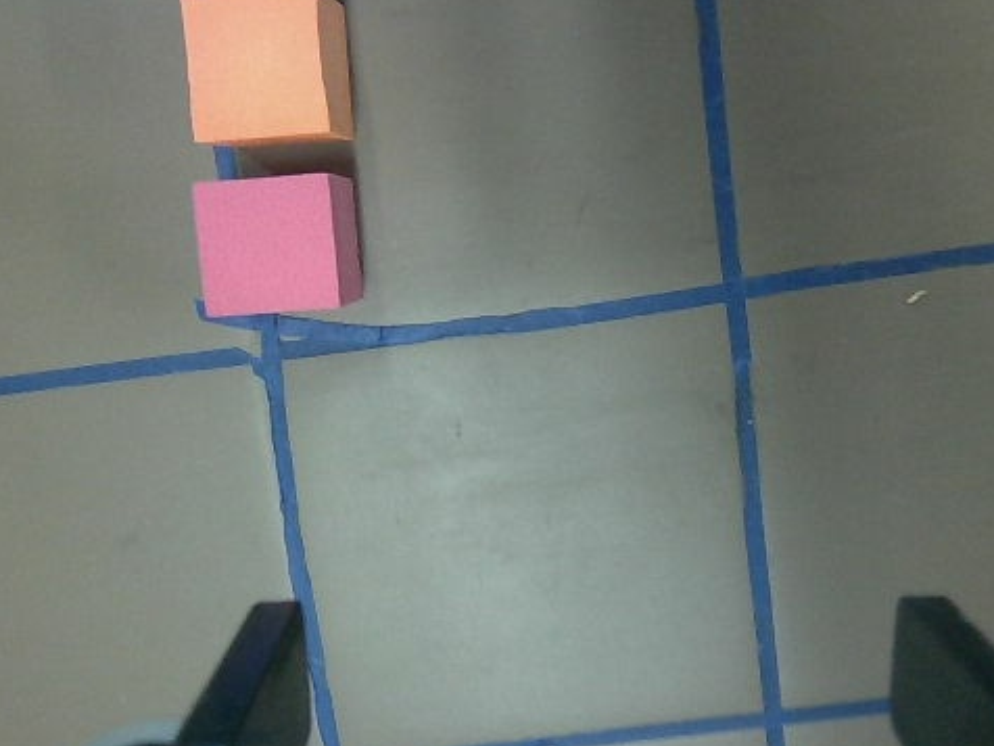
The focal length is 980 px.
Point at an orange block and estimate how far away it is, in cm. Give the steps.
Location: (270, 76)
Edge pixels: (188, 70), (347, 58)
Size in pixels = √((347 - 188)² + (70 - 58)²) = 159 px
Physical size ≈ 7.0 cm
Distance = focal length × physical size / size in pixels = 980 × 7.0 / 159 = 43.1 cm
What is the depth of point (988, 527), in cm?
50.8
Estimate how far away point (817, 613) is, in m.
0.52
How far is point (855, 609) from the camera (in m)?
0.52
